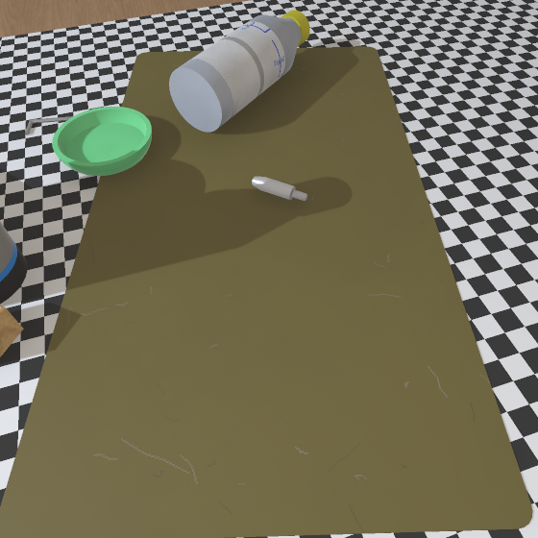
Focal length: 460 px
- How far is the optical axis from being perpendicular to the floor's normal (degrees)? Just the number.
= 52
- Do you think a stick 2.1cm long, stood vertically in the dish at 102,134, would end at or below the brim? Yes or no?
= No.
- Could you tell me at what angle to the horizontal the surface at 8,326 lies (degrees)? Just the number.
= 90
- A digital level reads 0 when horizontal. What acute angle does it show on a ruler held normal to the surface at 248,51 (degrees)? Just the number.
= 55
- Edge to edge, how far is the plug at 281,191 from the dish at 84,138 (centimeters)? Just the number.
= 9.0
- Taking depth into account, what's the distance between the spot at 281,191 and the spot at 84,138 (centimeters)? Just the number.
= 17.5
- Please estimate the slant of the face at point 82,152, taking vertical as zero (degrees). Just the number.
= 90
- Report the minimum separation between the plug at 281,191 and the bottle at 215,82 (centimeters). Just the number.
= 6.1
